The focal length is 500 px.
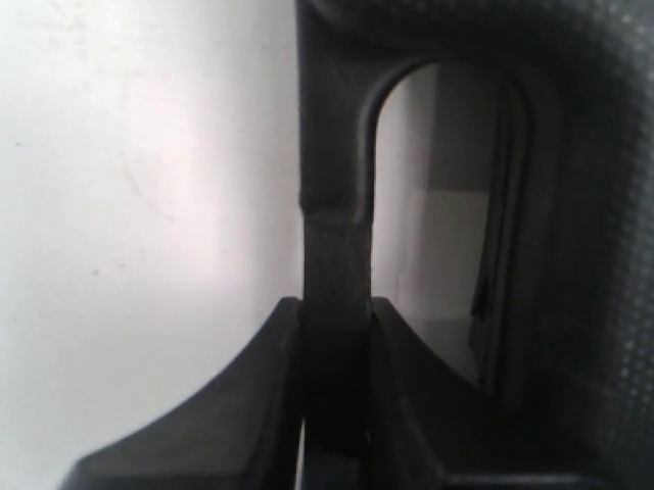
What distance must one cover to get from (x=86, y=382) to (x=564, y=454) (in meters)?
0.150

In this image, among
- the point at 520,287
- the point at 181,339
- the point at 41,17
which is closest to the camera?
the point at 520,287

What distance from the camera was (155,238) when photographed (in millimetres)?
145

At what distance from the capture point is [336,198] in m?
0.096

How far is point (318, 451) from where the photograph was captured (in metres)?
0.110

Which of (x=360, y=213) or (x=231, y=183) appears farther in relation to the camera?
(x=231, y=183)

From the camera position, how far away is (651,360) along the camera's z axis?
0.075 meters

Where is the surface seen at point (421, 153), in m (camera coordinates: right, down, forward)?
(0.025, -0.018, 0.130)

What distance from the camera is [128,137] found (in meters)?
0.137

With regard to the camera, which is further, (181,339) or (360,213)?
(181,339)

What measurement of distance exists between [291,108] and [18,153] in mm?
78

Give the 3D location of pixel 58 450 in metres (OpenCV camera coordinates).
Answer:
(-0.090, 0.077, 0.172)

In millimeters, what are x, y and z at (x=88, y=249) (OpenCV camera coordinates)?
(-69, 8, 148)

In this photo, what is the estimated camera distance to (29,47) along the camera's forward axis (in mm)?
132

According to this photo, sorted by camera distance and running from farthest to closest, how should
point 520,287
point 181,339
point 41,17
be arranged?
1. point 181,339
2. point 41,17
3. point 520,287

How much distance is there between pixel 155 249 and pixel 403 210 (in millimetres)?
71

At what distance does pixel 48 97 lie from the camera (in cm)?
13.5

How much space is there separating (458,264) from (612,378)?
62mm

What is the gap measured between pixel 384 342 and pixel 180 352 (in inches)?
3.33

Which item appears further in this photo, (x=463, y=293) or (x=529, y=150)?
(x=463, y=293)

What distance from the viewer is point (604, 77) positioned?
0.069m

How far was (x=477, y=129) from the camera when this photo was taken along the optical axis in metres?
0.126

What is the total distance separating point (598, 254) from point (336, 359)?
2.14 inches
